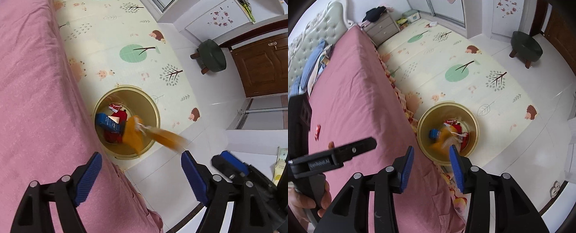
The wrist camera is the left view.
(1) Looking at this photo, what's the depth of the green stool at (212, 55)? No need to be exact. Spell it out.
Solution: Eighty-eight centimetres.
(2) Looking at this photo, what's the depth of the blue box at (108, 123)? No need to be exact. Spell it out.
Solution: Fifty-eight centimetres.
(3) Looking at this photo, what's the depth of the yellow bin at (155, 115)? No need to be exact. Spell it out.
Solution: Fifty-three centimetres.
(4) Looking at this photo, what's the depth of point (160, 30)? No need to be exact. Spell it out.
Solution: Ninety-three centimetres.
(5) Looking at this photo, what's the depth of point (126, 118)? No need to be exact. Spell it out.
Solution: Seventy-one centimetres.
